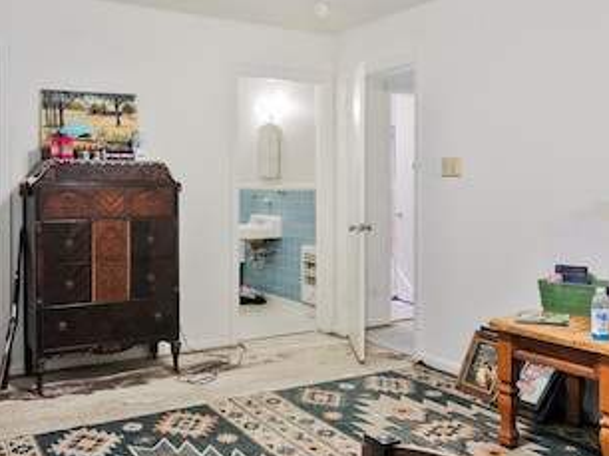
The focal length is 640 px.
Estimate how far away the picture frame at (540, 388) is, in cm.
332.0
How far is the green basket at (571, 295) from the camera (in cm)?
320.5
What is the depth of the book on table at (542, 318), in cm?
307.0
